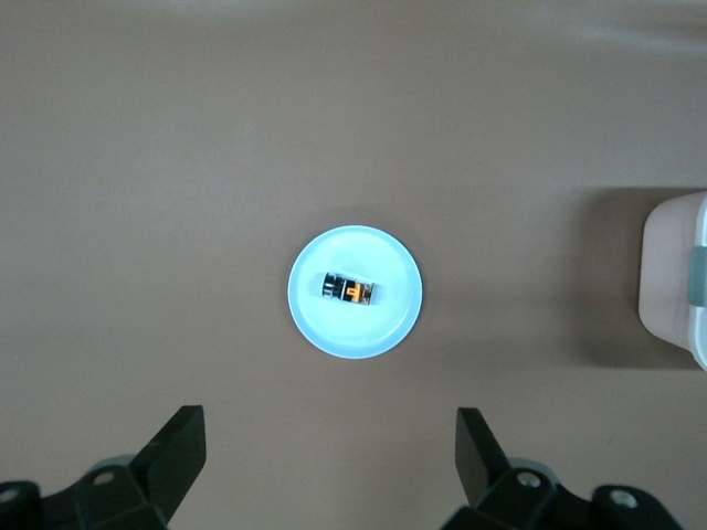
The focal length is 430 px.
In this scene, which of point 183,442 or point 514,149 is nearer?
point 183,442

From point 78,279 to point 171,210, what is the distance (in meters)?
0.173

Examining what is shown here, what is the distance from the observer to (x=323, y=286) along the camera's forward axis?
0.583m

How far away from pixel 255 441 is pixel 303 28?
594 mm

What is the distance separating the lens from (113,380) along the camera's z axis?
0.629m

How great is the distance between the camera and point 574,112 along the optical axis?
58.7 centimetres

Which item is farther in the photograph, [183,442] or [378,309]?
[378,309]

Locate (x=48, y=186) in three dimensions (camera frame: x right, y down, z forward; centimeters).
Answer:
(-44.4, -12.0, 60.9)

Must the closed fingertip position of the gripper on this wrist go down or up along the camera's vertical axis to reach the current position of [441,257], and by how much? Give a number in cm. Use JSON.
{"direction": "up", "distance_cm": 7.9}

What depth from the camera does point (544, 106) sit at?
58.7 cm

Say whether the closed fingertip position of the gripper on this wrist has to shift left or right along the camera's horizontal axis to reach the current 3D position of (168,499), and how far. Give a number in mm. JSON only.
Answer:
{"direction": "left", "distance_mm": 45}

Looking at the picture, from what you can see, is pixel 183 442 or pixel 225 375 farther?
pixel 225 375

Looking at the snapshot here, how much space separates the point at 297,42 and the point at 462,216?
0.332 meters

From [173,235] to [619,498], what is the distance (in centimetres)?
61.6

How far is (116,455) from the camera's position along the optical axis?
637 millimetres

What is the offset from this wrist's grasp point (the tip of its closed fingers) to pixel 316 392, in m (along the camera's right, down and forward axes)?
(-0.049, 0.117, 0.461)

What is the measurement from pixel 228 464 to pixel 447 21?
0.708 m

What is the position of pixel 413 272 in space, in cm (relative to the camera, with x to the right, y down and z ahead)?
(7.9, 0.3, 59.5)

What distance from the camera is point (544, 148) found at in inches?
23.31

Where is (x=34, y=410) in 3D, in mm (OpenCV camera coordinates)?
(-481, 210, 634)

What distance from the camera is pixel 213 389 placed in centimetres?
62.7

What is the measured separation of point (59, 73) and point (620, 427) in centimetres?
95.1

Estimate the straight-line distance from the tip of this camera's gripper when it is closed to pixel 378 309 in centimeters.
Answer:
44.8

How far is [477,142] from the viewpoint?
593mm

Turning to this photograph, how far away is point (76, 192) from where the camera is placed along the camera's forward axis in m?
0.609
